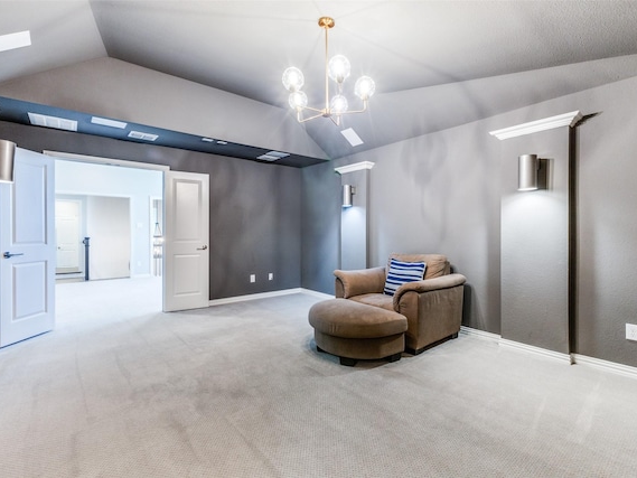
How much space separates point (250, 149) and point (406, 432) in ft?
13.6

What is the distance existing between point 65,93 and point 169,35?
4.27 feet

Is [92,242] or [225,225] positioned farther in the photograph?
[92,242]

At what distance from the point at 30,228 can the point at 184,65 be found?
247 centimetres

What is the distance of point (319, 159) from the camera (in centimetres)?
547

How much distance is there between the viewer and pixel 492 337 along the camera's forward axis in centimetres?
351

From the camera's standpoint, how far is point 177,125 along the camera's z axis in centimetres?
389

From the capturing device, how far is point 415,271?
143 inches

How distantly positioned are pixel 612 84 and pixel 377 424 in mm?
3347

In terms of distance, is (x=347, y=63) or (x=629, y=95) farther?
(x=629, y=95)

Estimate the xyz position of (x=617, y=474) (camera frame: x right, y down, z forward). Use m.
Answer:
(1.45, 1.14, 1.56)

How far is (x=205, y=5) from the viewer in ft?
7.87

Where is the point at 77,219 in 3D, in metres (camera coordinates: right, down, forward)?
(-6.60, -0.52, 8.74)

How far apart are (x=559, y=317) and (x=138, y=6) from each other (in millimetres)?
4426

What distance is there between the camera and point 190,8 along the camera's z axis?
245cm

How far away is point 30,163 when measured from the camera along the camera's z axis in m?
3.50

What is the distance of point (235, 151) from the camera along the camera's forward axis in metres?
4.95

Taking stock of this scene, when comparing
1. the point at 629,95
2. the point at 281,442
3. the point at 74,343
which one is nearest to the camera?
the point at 281,442

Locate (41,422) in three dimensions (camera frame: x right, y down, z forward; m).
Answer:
(-1.69, 1.12, 1.94)

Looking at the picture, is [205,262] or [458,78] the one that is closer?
[458,78]

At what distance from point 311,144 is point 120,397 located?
4.20 meters

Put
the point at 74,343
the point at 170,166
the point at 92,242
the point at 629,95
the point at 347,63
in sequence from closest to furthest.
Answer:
1. the point at 347,63
2. the point at 629,95
3. the point at 74,343
4. the point at 170,166
5. the point at 92,242

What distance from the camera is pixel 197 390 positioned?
2.37 meters
